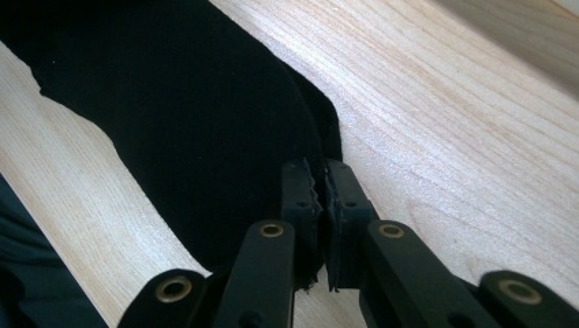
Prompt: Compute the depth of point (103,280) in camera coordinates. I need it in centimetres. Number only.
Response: 14.0

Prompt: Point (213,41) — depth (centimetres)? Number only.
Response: 12.5

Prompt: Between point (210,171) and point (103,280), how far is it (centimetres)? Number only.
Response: 8.1

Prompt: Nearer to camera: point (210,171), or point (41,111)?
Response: point (210,171)

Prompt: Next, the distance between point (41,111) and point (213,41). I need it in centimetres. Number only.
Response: 11.1

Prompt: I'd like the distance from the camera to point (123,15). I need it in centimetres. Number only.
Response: 13.9

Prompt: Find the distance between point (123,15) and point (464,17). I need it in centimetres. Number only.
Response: 15.1

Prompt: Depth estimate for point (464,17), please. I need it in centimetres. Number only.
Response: 11.9

